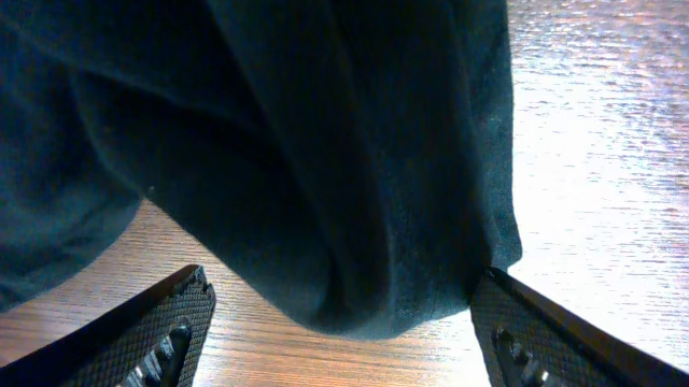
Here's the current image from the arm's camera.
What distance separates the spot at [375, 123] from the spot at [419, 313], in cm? 5.7 cm
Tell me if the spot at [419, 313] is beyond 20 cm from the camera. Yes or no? No
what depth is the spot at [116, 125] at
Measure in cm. 7.8 cm
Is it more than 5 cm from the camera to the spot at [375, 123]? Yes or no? Yes
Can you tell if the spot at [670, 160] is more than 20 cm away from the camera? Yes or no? No
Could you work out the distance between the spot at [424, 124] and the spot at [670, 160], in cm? 6.3 cm
